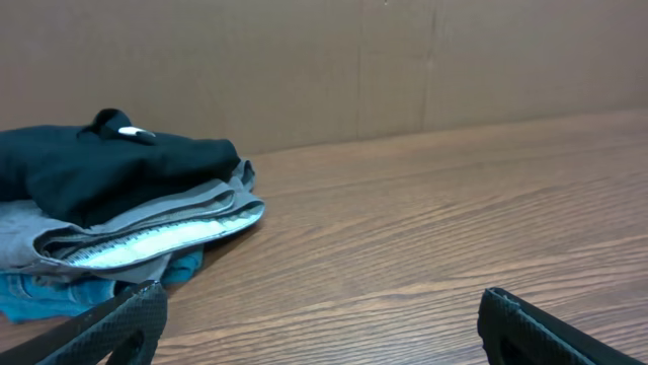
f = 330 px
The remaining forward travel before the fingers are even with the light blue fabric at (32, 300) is fourteen centimetres.
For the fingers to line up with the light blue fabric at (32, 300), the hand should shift twenty-six centimetres left.
